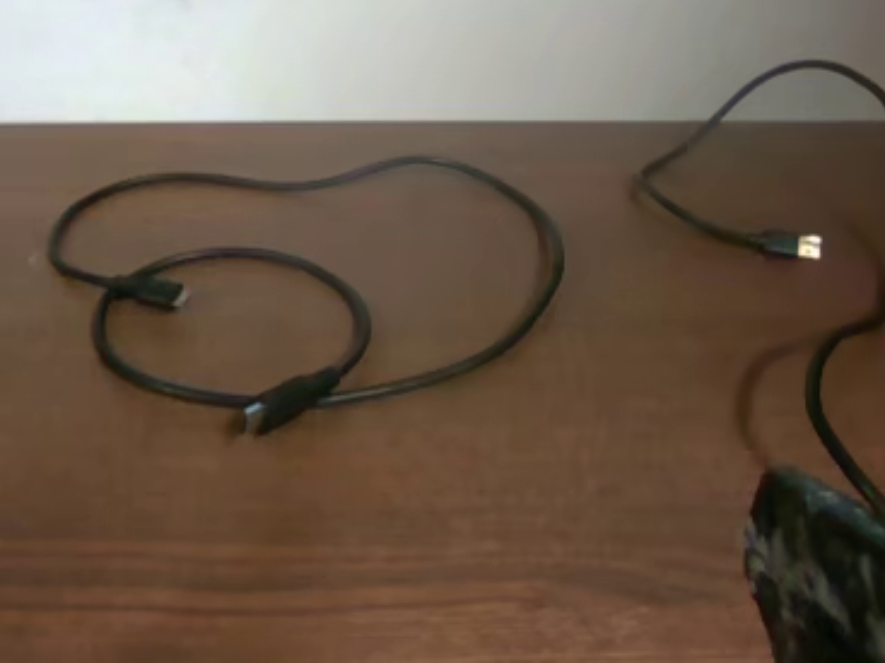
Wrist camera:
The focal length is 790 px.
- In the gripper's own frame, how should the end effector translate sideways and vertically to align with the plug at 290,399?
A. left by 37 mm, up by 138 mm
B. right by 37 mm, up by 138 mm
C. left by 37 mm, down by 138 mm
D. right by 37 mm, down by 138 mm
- C
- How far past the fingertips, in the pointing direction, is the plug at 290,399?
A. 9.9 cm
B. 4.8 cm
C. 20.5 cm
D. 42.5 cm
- C
